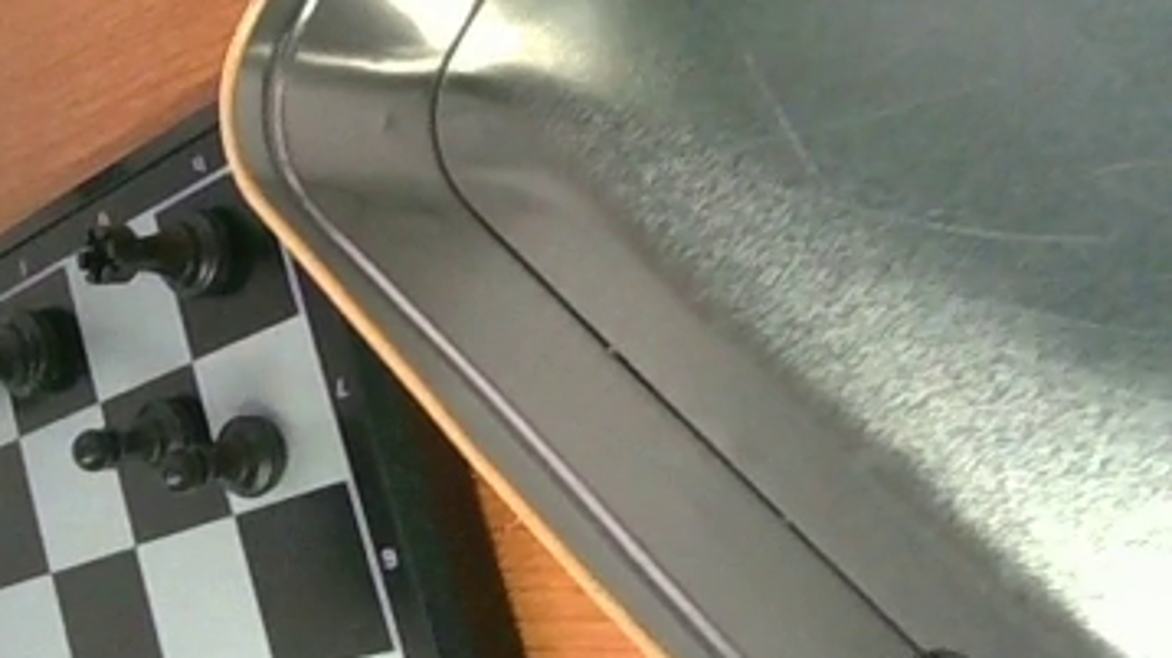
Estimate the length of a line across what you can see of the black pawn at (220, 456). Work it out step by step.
True size ≈ 2.3 cm
Endpoints: (168, 456), (286, 456)
Size in pixels = 286 - 168 = 118 px
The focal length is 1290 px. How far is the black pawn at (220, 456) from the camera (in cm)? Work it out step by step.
Distance = focal length · true size / size in pixels = 1290 · 2.3 / 118 = 25.1 cm
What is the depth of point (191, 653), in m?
0.26
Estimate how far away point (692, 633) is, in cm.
15.7
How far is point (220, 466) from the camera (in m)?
0.24
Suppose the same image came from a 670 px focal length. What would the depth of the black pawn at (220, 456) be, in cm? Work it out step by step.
Distance = focal length · true size / size in pixels = 670 · 2.3 / 118 = 13.1 cm
